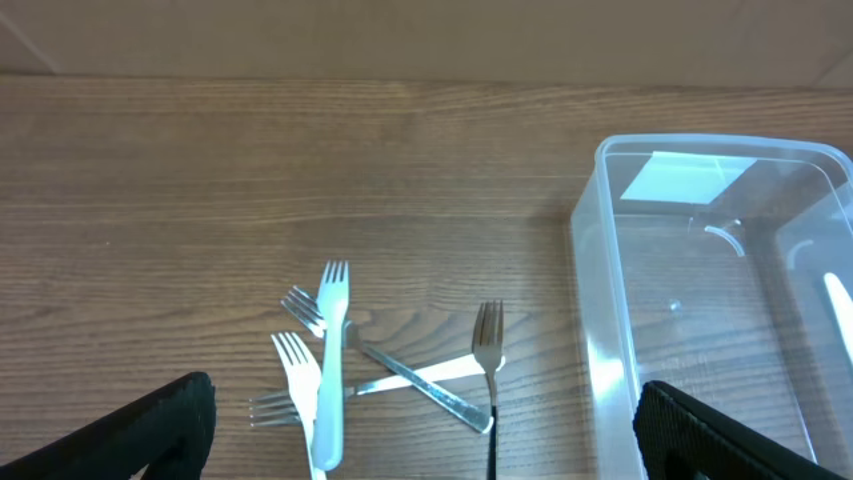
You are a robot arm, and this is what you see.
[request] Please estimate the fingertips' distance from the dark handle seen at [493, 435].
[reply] about 25.7cm
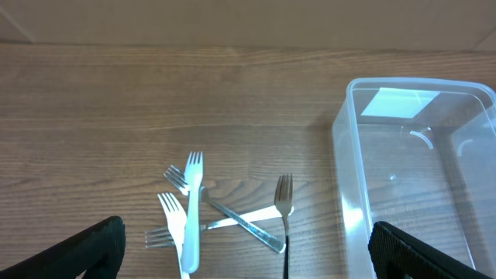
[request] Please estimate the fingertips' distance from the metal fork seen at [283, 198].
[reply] about 26.5cm
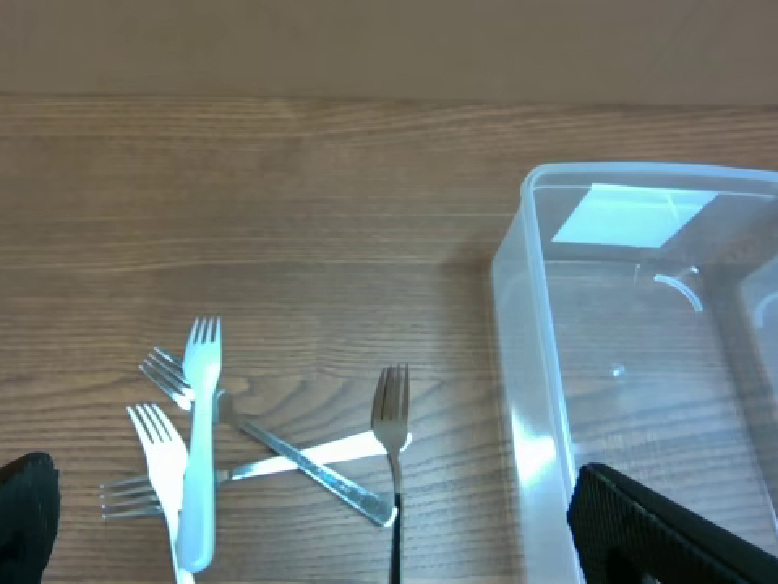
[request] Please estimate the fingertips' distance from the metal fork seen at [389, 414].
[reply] about 26.5cm
